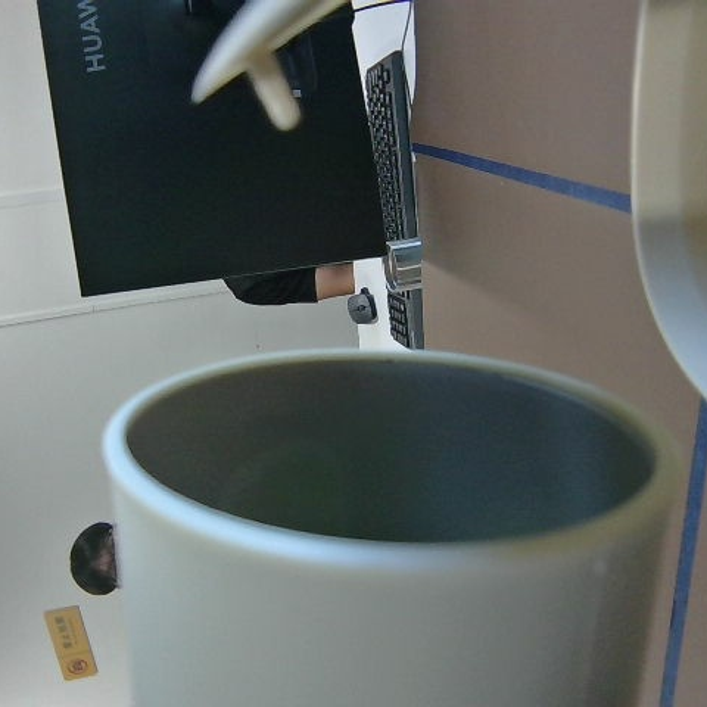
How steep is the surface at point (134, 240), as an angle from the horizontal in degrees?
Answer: 86
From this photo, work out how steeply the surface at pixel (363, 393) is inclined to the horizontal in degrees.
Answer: 88
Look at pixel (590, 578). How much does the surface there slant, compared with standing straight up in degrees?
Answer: 41
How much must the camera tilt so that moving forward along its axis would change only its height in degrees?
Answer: 77
